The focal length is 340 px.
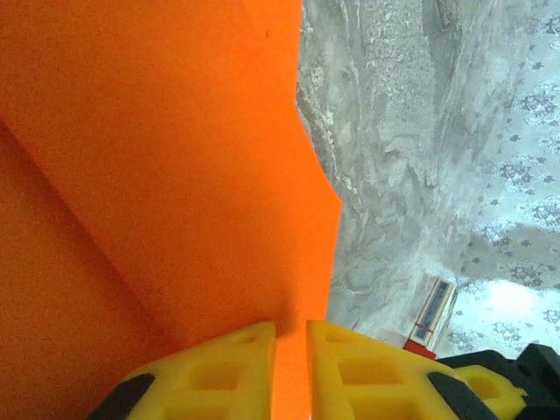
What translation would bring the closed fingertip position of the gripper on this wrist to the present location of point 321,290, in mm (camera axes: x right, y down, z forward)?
(11, -9, 18)

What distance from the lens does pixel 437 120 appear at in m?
0.214

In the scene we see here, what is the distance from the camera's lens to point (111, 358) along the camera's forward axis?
0.061 m

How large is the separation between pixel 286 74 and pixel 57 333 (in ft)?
0.226

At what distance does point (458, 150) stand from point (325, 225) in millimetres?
236

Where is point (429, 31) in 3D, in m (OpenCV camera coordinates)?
(0.069, -0.085, 0.161)

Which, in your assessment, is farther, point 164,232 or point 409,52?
point 409,52

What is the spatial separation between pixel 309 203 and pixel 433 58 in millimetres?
133

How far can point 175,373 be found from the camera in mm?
64

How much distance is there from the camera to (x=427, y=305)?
37.8 centimetres

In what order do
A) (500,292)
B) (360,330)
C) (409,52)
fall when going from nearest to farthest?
(409,52) < (360,330) < (500,292)

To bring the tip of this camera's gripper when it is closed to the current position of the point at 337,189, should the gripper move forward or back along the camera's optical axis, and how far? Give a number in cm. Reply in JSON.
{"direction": "forward", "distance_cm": 3.8}

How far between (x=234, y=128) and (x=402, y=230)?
178 millimetres

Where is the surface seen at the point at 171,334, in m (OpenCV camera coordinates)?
(-0.023, 0.026, 0.070)

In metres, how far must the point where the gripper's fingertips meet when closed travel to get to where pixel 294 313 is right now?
0.008

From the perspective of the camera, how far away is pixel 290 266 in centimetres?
9.1

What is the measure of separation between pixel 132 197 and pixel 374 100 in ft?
0.349

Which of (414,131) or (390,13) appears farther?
(414,131)

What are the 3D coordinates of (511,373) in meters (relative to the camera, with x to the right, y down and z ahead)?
(0.097, 0.070, 0.146)

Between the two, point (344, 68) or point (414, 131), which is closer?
point (344, 68)

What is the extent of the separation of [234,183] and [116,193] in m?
0.023

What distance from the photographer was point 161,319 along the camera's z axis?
0.222ft

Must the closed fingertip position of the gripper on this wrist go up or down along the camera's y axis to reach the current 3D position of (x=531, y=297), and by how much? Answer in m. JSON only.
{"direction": "down", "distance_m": 0.118}

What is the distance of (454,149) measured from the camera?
10.79 inches

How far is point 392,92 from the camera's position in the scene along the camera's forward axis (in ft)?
0.480

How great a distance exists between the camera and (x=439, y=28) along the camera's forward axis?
171mm

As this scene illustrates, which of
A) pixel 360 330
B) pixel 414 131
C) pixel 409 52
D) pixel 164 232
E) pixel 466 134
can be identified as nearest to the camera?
pixel 164 232
